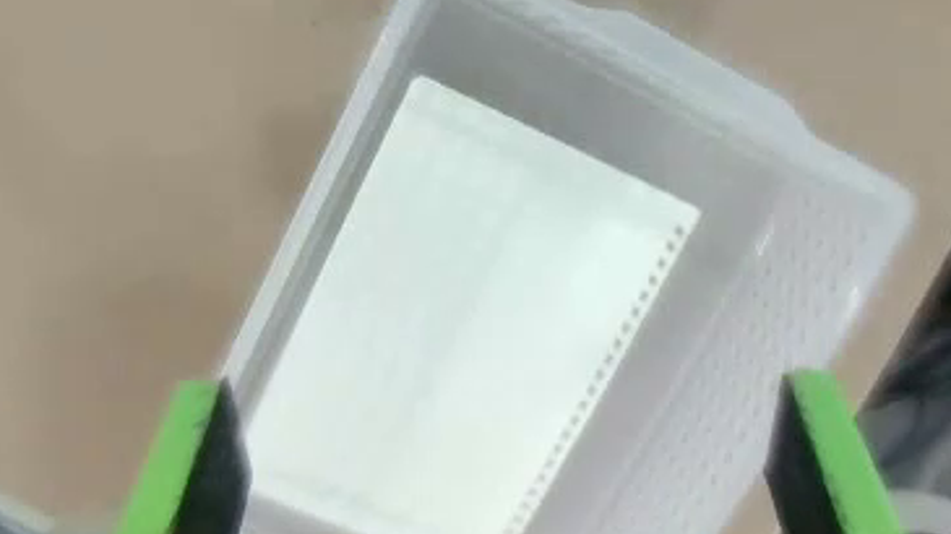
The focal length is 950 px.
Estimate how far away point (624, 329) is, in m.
0.420
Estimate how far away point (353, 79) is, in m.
0.382
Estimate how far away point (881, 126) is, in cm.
42.4
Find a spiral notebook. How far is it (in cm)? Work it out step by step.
Pixel: (498, 264)
Edges: (319, 275), (592, 406)
Size in the image = sqrt((592 - 319)**2 + (406 - 275)**2) = 303 px
Actual size ~ 13.8 cm
Distance from the camera = focal length * actual size / size in the image = 950 * 13.8 / 303 = 43.3 cm
